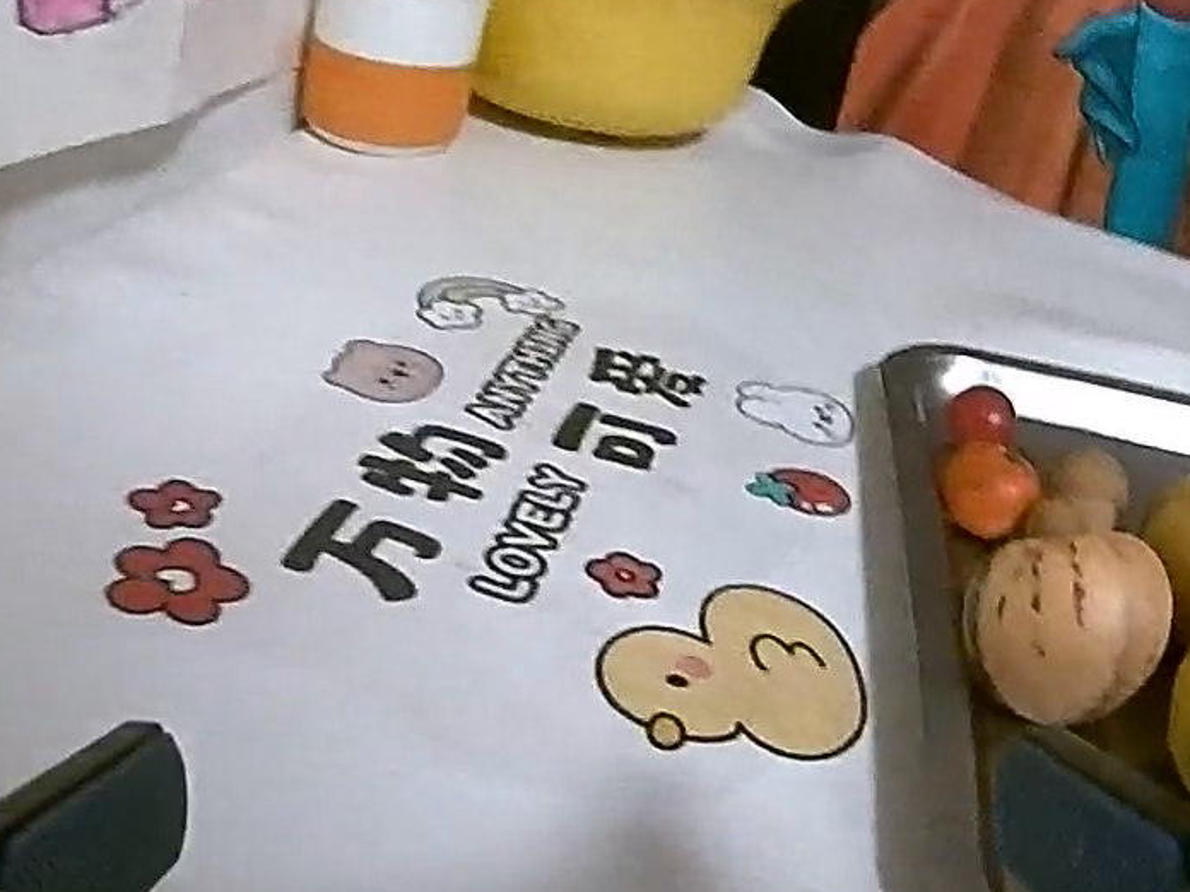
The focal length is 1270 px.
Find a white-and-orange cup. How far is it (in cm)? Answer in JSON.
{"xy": [400, 48], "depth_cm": 53.6}
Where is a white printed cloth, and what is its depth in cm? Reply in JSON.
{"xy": [238, 475], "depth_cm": 30.7}
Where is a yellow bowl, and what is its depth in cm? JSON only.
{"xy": [631, 48], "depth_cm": 59.7}
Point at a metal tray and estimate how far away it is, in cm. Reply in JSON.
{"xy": [922, 834], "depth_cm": 23.0}
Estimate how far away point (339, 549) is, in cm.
28.9
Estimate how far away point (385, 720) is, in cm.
24.2
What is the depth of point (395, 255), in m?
0.46
